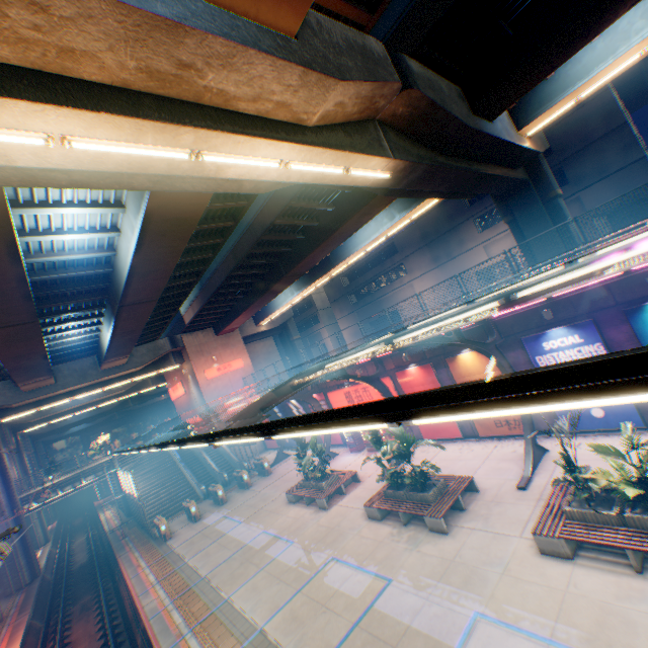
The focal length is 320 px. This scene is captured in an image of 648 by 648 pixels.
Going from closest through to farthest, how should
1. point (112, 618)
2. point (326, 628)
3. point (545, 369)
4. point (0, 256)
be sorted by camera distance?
point (545, 369)
point (326, 628)
point (0, 256)
point (112, 618)

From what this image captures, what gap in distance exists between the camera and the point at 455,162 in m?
14.2

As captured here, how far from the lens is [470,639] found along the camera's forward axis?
288 inches

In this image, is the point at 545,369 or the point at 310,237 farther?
the point at 310,237

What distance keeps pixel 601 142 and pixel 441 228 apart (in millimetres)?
14533

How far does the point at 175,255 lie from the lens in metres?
14.6

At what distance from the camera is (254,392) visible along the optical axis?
36.6 feet

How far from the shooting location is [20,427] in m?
36.8

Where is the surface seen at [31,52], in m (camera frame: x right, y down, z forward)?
(-4.40, -4.09, 4.88)

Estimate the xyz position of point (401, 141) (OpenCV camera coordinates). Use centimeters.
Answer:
(283, -668, 1184)

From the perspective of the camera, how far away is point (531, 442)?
12.9 metres

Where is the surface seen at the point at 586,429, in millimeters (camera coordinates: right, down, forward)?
(10745, 4327, 13250)

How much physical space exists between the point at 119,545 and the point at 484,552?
26.6m

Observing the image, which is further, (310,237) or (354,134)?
(310,237)

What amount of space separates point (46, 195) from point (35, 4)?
8162 mm

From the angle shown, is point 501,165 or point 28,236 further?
point 501,165

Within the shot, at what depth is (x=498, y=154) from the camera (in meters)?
16.0

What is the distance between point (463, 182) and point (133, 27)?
48.9 feet

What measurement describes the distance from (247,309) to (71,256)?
55.6ft

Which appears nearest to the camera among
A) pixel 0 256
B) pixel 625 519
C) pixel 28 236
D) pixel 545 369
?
pixel 545 369

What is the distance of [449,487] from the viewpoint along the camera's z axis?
1259cm

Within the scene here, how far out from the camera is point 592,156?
2641 cm

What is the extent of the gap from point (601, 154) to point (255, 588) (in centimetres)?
3698
